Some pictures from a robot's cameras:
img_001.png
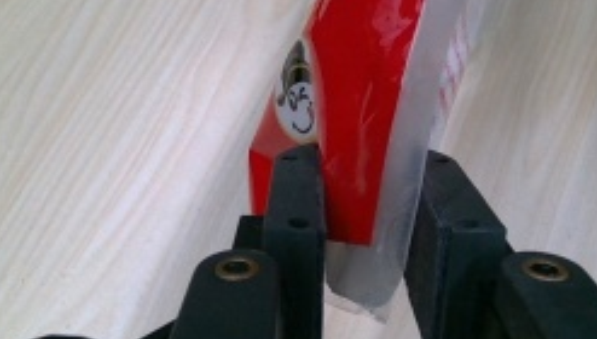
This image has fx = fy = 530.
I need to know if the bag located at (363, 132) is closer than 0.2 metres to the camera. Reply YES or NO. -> YES
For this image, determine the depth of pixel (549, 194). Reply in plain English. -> In this image, the depth of pixel (549, 194) is roughly 0.285 metres.
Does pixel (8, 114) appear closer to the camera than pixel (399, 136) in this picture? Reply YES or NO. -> NO
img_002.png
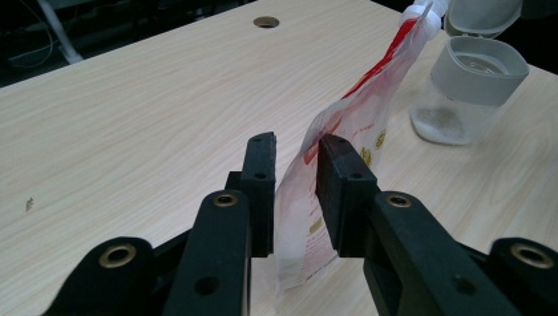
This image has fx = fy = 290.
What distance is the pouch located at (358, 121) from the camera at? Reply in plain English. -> In camera coordinates, the pouch located at (358, 121) has a depth of 0.139 metres.
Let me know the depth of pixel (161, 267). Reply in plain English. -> In this image, the depth of pixel (161, 267) is roughly 0.066 metres.
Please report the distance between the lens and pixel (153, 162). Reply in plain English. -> Pixel (153, 162) sits 0.318 metres from the camera.
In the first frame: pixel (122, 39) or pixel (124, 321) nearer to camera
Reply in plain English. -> Between pixel (122, 39) and pixel (124, 321), the one that comes first in depth is pixel (124, 321).
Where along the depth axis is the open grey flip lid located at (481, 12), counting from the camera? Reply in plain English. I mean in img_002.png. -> The estimated depth of the open grey flip lid located at (481, 12) from the camera is 0.318 metres.
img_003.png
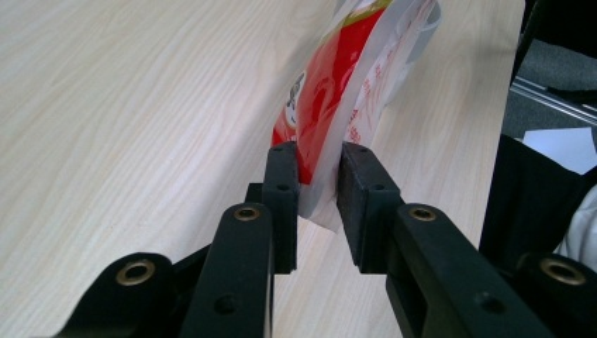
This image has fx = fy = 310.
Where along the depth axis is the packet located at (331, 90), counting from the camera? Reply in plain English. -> The packet located at (331, 90) lies at roughly 0.103 metres from the camera.
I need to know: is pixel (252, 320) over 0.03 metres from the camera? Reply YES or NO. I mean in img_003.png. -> YES
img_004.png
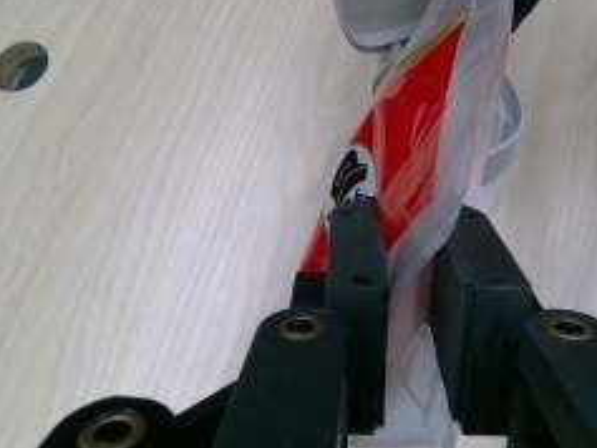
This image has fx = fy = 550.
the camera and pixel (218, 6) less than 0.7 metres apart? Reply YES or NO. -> YES
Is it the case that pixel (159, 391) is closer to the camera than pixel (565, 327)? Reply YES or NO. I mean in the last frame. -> NO
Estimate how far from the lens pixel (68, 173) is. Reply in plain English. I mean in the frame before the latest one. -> Looking through the camera, pixel (68, 173) is about 0.264 metres away.
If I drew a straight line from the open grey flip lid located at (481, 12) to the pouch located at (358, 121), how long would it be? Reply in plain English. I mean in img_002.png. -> The distance separating the open grey flip lid located at (481, 12) and the pouch located at (358, 121) is roughly 0.295 metres.
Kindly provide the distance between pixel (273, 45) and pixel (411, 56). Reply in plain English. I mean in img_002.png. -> The vector from pixel (273, 45) to pixel (411, 56) has a length of 0.382 metres.
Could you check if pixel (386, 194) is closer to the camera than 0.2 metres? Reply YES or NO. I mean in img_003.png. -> YES
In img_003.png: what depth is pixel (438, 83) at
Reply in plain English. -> Measured from the camera, pixel (438, 83) is 0.344 metres away.
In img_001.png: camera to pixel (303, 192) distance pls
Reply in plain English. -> Along the camera's viewing axis, pixel (303, 192) is 0.096 metres out.
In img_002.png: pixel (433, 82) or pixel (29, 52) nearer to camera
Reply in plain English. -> When pixel (433, 82) and pixel (29, 52) are compared by distance to the camera, the closer is pixel (433, 82).
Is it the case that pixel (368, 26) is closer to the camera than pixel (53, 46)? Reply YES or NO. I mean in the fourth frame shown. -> YES
